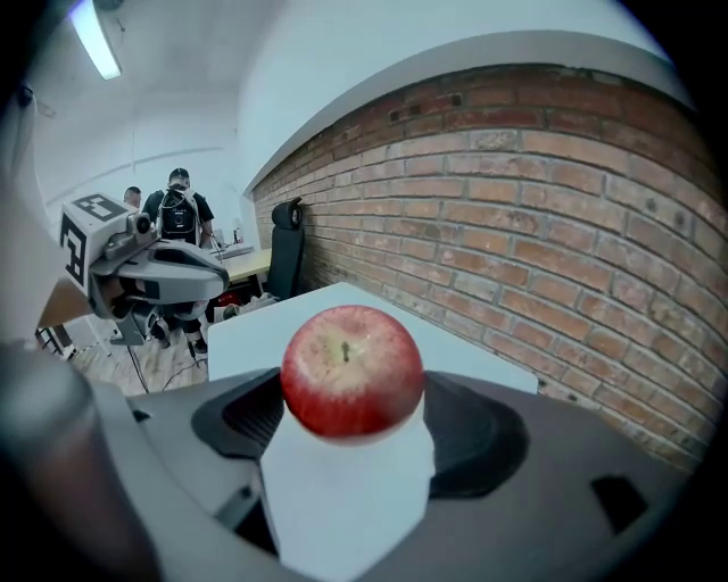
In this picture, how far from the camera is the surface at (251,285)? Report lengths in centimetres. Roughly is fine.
124
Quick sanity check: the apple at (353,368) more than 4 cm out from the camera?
Yes.
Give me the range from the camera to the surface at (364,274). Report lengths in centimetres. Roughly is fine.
71
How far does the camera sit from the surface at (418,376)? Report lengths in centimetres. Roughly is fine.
7
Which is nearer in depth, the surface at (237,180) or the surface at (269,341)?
surface at (269,341)
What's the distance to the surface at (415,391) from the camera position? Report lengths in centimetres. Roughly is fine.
7
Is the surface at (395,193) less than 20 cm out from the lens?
No.
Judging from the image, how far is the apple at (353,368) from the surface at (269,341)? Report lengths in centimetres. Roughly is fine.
48
